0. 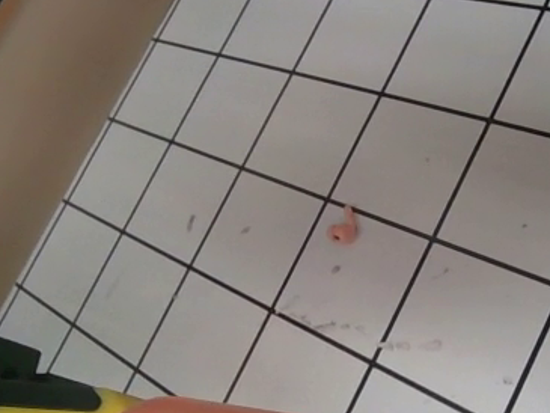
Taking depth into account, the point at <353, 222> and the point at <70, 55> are 42 centimetres apart.
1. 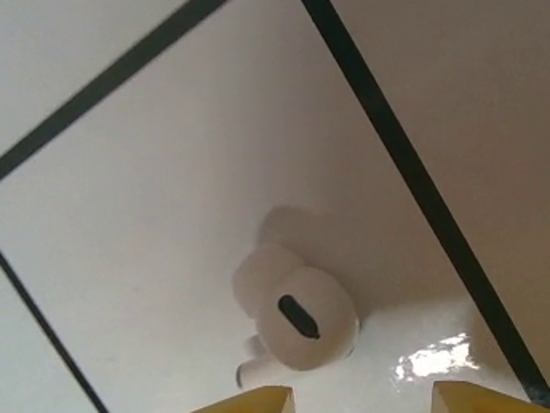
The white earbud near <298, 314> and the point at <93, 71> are 6 centimetres apart.
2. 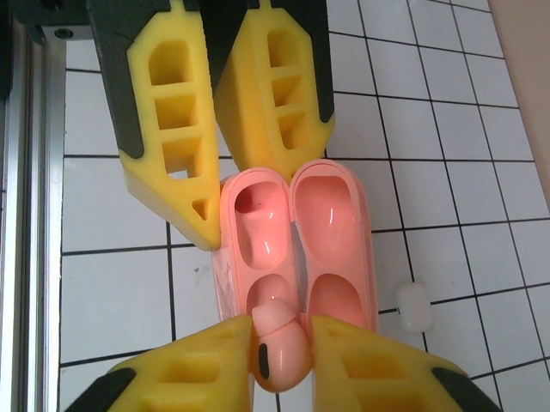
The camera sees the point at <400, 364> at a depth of 7 centimetres.
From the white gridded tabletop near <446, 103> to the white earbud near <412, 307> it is 33 centimetres.
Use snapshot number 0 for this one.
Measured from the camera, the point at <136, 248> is 58 centimetres away.
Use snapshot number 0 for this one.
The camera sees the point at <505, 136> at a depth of 43 centimetres.
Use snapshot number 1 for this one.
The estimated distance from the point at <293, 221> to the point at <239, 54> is 3 centimetres.
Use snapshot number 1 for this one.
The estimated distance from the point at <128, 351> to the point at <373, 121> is 8 centimetres.
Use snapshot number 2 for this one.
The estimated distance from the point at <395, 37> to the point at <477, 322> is 45 centimetres.
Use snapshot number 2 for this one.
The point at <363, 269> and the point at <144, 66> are 7 centimetres apart.
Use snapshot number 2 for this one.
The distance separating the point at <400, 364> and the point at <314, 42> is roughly 9 centimetres.
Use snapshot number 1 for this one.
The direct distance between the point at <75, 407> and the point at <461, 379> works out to 10 centimetres.
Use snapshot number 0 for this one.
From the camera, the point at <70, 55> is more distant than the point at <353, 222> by 25 centimetres.
